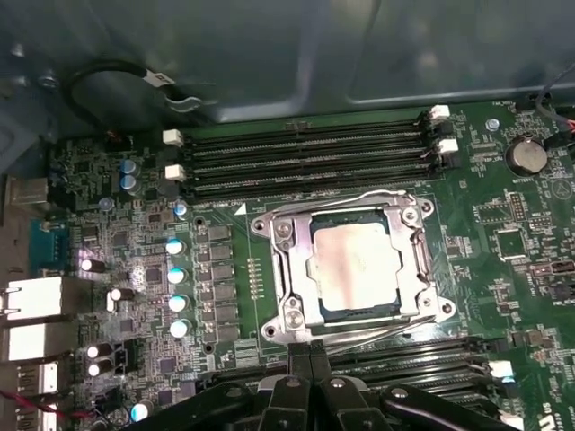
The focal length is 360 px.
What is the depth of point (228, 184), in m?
0.199
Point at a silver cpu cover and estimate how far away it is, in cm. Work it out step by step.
Position in the image: (352, 268)
Opposite edges: (275, 280), (428, 255)
Span in the image = sqrt((428 - 275)^2 + (280 - 255)^2) = 155 px
Actual span: about 8.3 cm
Distance from the camera = focal length * actual span / span in the image = 360 * 8.3 / 155 = 19.3 cm
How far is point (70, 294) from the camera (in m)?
0.165
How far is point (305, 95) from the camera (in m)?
0.195
